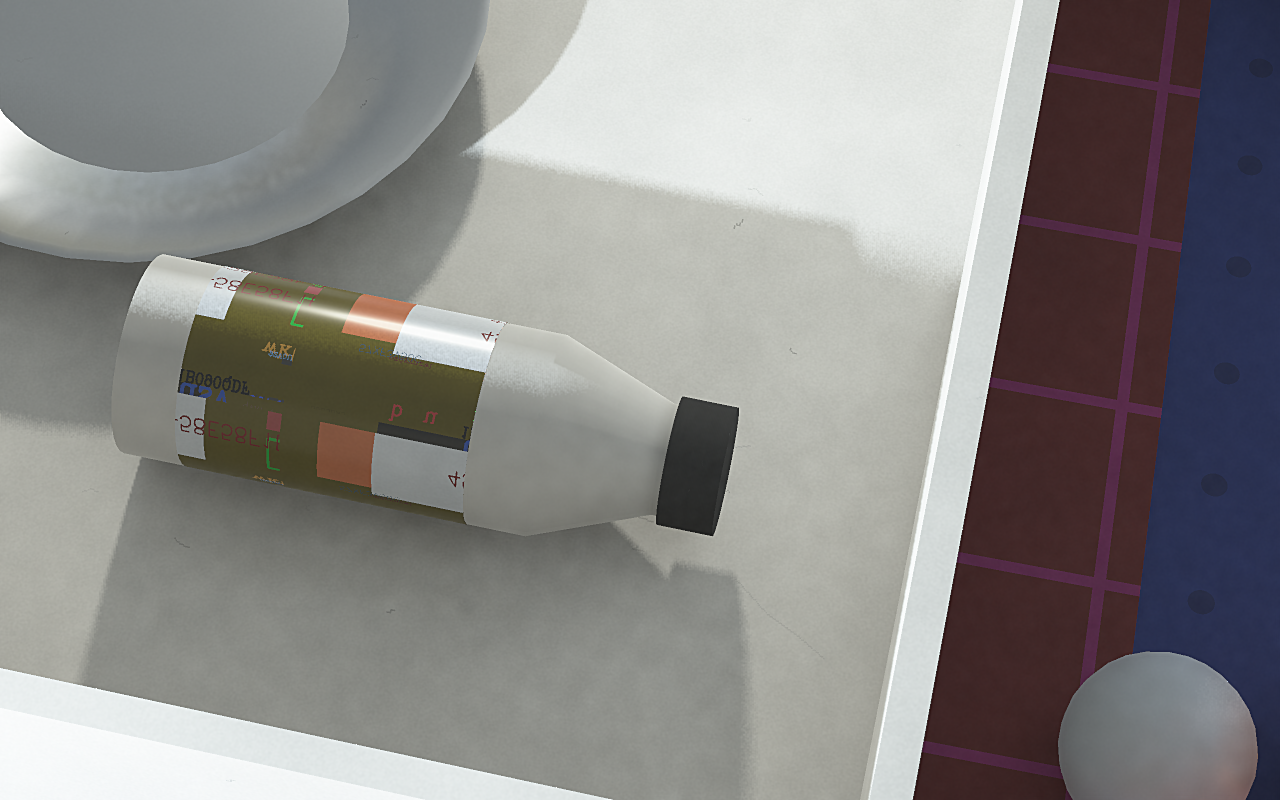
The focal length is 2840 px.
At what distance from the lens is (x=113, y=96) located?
723 mm

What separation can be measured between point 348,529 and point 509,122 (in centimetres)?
12.4

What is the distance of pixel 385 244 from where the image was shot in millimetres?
706

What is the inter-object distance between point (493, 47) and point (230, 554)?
16.1 centimetres

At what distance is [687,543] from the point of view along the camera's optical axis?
0.665 metres

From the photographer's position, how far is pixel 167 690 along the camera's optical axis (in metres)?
0.642

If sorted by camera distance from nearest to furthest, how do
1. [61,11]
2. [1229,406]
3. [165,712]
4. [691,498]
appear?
[165,712]
[691,498]
[1229,406]
[61,11]

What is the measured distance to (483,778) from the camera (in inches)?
19.91

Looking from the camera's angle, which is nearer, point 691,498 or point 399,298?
point 691,498

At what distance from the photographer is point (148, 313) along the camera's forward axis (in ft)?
2.094

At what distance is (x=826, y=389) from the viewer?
27.07 inches

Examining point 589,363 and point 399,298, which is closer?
point 589,363

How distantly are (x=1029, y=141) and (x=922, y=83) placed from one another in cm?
15.7

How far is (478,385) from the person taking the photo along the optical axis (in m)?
0.631

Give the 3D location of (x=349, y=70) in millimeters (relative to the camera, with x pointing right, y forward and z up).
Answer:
(-74, 727, 84)

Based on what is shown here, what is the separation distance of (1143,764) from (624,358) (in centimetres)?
16.8

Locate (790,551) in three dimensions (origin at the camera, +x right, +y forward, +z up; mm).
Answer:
(35, 664, -35)
